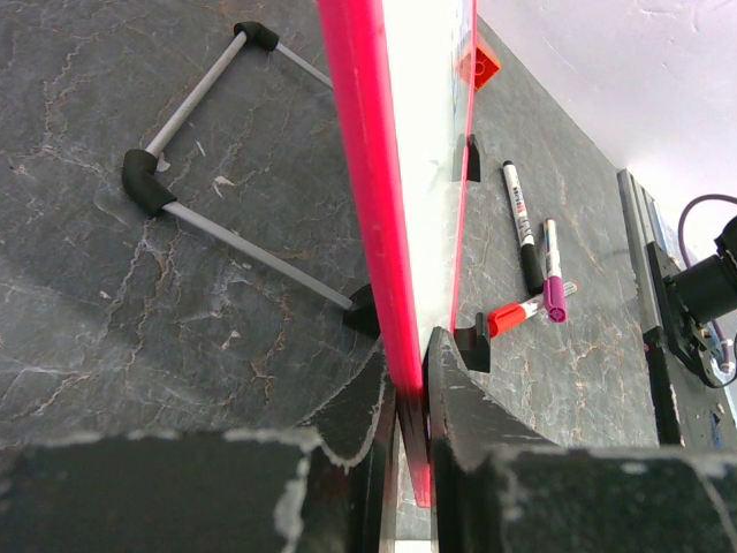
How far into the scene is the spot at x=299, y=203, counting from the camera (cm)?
24.2
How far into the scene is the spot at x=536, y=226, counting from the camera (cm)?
40.8
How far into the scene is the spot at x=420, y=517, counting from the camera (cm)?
18.9
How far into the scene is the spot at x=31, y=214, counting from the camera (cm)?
16.4
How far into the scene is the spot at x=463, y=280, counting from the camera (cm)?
29.5
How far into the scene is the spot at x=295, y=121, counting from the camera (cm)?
27.3
